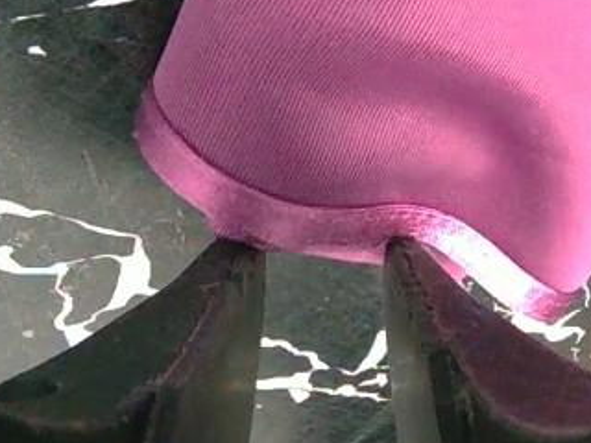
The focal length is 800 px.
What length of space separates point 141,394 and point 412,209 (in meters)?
0.061

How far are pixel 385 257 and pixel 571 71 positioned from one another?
0.140 feet

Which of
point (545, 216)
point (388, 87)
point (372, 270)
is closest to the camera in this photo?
point (388, 87)

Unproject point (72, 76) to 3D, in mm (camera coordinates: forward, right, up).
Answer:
(122, -34, 22)

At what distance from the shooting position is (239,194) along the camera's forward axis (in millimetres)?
116

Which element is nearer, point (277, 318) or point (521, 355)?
point (521, 355)

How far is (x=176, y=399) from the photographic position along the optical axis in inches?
2.86

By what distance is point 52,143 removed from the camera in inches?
5.09

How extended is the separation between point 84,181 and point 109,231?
0.044ft

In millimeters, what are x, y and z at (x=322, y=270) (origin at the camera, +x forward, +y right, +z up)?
(176, 6, -10)

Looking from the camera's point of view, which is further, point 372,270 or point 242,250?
point 372,270

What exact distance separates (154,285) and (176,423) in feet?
0.308

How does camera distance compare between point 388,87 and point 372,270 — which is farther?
point 372,270

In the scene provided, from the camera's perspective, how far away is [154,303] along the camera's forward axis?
10.5cm

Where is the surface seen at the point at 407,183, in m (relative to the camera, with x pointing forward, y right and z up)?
(0.120, 0.017, 0.006)

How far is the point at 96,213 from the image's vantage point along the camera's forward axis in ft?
0.471

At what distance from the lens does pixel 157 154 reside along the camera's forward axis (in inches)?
4.64

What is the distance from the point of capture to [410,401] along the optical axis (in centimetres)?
9.8

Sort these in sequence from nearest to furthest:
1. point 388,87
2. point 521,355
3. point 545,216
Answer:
point 521,355, point 388,87, point 545,216

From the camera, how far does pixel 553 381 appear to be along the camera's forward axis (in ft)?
0.254

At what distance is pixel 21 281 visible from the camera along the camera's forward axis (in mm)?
150

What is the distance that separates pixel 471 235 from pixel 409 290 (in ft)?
0.087
